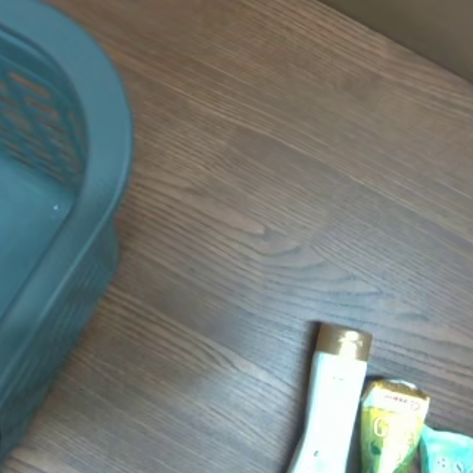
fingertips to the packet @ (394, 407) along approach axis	24.6 cm
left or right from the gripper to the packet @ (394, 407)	Right
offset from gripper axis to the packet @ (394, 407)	13.4 cm to the right, then 23.4 cm down
